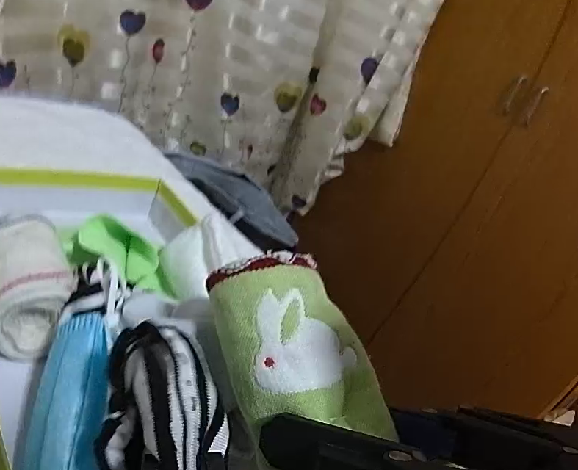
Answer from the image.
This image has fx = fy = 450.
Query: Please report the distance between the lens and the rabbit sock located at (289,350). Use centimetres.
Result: 14.9
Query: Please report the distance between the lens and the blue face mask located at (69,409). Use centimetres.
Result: 12.7
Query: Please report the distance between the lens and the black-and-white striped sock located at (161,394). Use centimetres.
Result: 11.1
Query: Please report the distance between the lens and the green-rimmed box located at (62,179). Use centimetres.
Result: 28.4
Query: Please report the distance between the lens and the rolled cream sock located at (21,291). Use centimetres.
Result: 15.8
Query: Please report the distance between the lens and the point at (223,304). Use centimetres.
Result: 15.6
